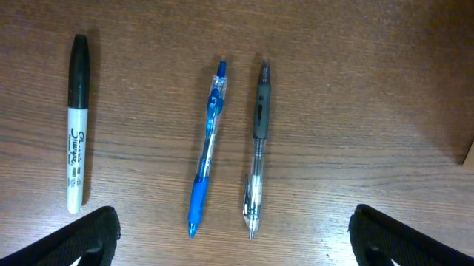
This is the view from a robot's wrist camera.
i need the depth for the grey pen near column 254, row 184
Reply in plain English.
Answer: The distance between the lens and the grey pen near column 254, row 184 is 19.1 centimeters.
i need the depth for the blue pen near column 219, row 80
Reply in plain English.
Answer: The distance between the lens and the blue pen near column 219, row 80 is 17.0 centimeters.
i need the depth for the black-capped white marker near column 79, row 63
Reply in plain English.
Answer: The distance between the lens and the black-capped white marker near column 79, row 63 is 16.4 centimeters.
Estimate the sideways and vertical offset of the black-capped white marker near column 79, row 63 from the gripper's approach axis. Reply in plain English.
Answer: The sideways and vertical offset from the gripper's axis to the black-capped white marker near column 79, row 63 is 10.8 centimeters left and 4.3 centimeters up.
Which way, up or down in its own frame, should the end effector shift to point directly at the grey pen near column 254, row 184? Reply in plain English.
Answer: In the tool frame, pointing straight at the grey pen near column 254, row 184 requires the gripper to move down.
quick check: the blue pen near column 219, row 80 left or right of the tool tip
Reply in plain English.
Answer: The side of the gripper that the blue pen near column 219, row 80 is on is the left.
